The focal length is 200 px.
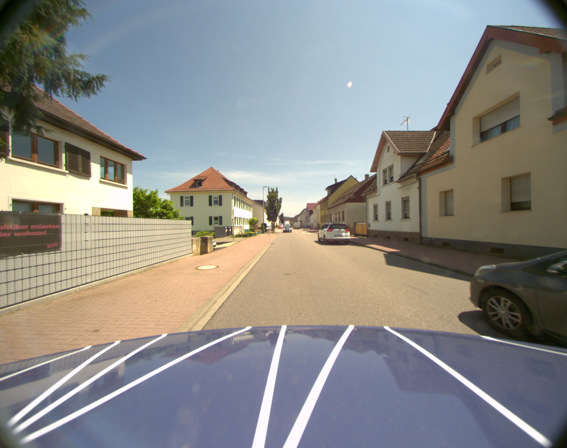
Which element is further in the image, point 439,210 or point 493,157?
point 439,210

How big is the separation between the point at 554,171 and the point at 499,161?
5.85 feet

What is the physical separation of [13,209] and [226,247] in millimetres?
10133

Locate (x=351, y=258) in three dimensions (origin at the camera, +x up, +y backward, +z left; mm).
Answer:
(-1529, -9613, -3244)

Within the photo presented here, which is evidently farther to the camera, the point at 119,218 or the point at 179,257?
the point at 119,218

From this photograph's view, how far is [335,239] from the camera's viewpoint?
1349 centimetres

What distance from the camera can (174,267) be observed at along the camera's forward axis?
7.67m

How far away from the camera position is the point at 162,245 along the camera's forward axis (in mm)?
7578

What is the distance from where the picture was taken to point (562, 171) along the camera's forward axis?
5989 mm

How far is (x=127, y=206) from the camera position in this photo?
12.2 meters

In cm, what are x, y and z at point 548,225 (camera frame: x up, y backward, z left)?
(1, -632, -836)

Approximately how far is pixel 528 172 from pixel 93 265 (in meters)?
13.5

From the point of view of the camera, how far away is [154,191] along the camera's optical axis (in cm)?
1704

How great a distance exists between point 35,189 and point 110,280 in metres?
6.34

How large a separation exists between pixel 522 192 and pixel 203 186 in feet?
121

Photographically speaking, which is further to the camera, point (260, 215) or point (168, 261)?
point (260, 215)

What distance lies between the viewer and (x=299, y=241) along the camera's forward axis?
60.9 ft

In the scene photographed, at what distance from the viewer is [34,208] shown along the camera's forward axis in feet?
25.8

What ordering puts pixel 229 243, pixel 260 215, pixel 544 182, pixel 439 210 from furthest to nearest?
1. pixel 260 215
2. pixel 229 243
3. pixel 439 210
4. pixel 544 182

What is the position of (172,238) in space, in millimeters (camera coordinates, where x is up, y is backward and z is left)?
(-520, -8253, 4663)

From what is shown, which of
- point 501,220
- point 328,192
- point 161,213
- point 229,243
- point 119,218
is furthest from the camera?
point 328,192

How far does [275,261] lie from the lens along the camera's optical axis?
29.5 feet

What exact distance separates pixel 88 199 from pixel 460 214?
18147 mm
